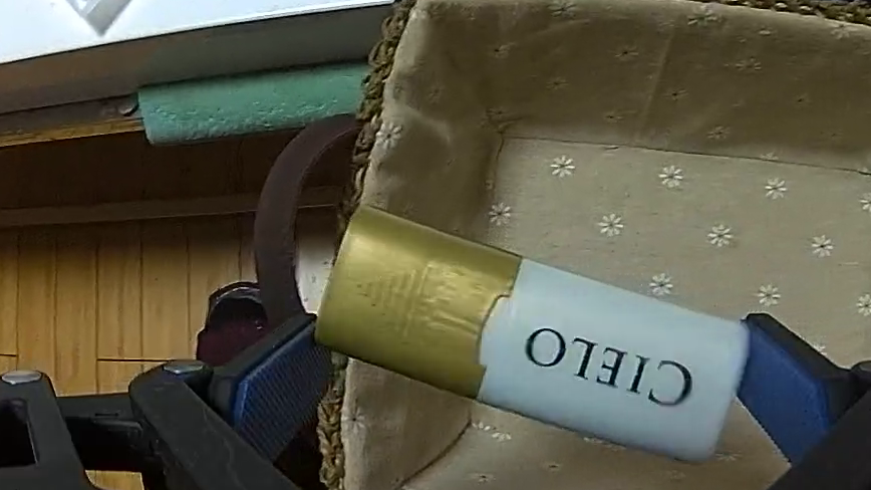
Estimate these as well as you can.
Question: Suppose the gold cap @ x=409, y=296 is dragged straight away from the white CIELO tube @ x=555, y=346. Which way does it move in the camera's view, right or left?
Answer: left

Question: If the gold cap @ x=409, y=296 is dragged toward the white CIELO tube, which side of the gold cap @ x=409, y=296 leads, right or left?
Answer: right

